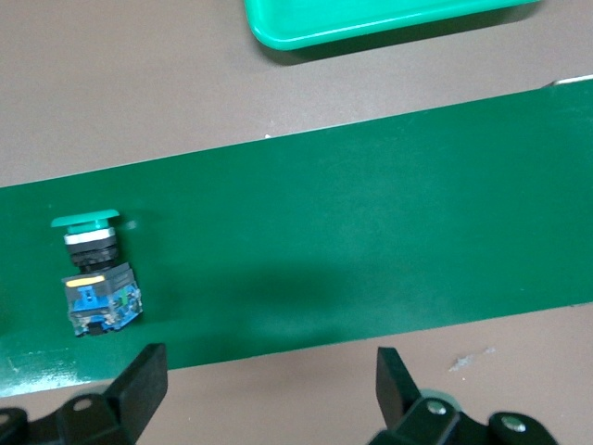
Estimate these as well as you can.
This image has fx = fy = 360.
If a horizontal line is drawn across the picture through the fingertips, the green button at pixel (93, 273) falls above it.
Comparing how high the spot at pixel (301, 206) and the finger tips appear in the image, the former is higher.
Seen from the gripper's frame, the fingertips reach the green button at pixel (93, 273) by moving 12.1 centimeters to the left, 2.0 centimeters up and 7.0 centimeters forward.
